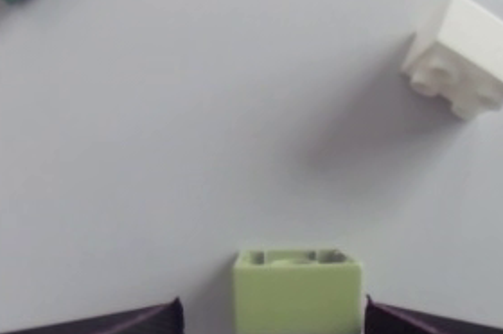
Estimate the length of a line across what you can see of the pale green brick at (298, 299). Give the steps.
True span ~ 3.2 cm
Endpoints: (232, 299), (365, 299)
Span in pixels = 365 - 232 = 133 px
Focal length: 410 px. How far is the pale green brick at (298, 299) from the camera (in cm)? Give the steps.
Depth = focal length * true span / span in pixels = 410 * 3.2 / 133 = 9.9 cm
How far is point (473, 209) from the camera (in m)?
0.128
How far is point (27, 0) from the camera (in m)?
0.123
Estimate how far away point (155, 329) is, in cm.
8.9
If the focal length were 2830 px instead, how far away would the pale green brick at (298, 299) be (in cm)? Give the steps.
Depth = focal length * true span / span in pixels = 2830 * 3.2 / 133 = 68.1 cm
